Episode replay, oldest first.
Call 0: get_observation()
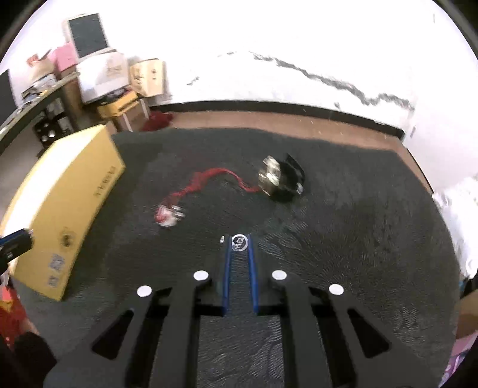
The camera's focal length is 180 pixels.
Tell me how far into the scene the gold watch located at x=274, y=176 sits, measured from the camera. ~235 mm
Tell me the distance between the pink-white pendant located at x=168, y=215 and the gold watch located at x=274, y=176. ~156 mm
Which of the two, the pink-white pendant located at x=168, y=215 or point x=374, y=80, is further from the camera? point x=374, y=80
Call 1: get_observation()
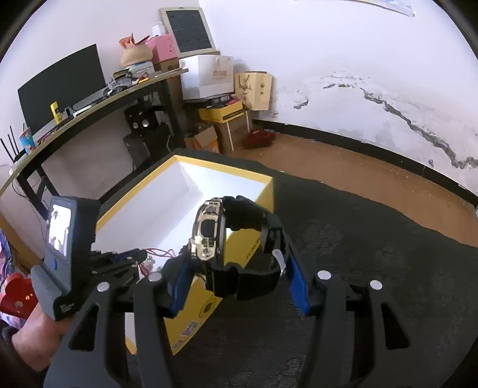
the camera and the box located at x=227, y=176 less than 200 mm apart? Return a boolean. false
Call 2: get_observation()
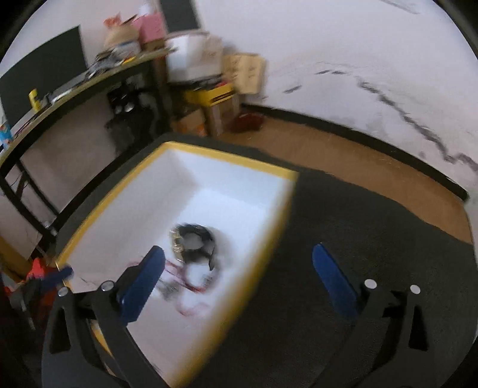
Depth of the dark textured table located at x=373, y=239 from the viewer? ~266 mm
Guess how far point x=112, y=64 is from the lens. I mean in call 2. ~618 mm
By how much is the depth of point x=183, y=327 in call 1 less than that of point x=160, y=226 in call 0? 64 mm
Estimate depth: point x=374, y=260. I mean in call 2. ~239 mm
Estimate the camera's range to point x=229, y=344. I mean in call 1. ~197 mm
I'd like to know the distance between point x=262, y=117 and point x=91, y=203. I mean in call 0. ~1361 mm
